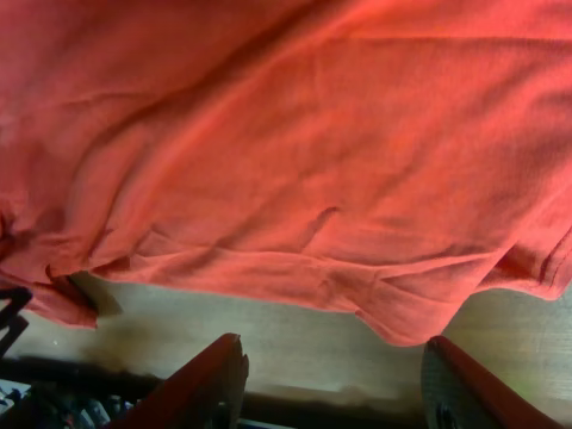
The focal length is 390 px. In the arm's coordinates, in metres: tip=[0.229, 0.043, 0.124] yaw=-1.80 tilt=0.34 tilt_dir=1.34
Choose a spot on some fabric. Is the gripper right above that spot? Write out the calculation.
Fabric: at (372, 159)
Spot straight below the gripper: (414, 186)
Offset right in the picture ≈ -0.024 m
Offset up in the picture ≈ 0.012 m
Picture right, in the arm's axes = (cos(yaw), sin(yaw)) = (cos(-1.80), sin(-1.80)) = (-0.227, -0.974)
Picture up, in the arm's axes = (-sin(yaw), cos(yaw)) = (0.974, -0.227)
Move = offset right × picture right + offset up × picture up = -0.024 × (-0.227, -0.974) + 0.012 × (0.974, -0.227) = (0.017, 0.021) m
Goal = tip + move = (0.229, 0.043) + (0.017, 0.021) = (0.246, 0.064) m
Length of the move = √(0.017² + 0.021²) = 0.027 m
Lined up (within 0.02 m)? 0.027 ≥ 0.02, so no
